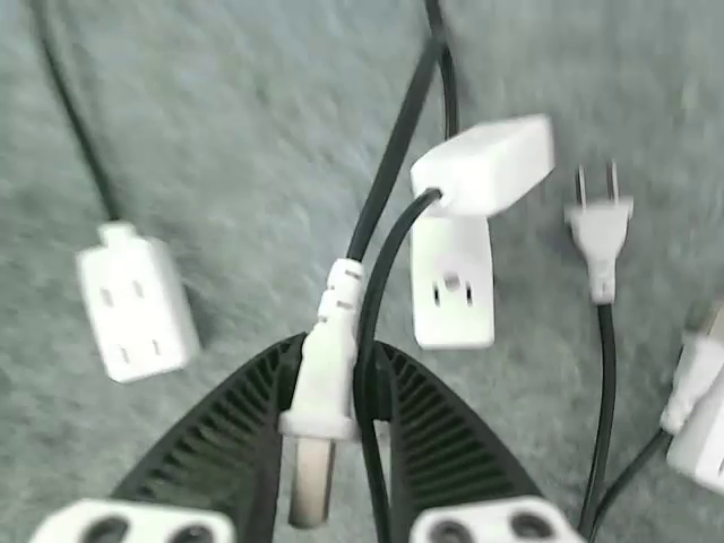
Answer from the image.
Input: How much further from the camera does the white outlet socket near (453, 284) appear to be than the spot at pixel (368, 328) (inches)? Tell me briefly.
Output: That's about 2.3 inches.
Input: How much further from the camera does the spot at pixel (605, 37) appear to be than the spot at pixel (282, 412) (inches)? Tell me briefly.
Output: That's about 3.9 inches.
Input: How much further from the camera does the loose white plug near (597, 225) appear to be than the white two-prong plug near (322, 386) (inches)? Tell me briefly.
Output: That's about 3.5 inches.
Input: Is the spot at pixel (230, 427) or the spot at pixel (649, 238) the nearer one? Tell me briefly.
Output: The spot at pixel (230, 427) is nearer the lens.
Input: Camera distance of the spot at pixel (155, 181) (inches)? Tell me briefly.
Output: I'd estimate 8.0 inches.
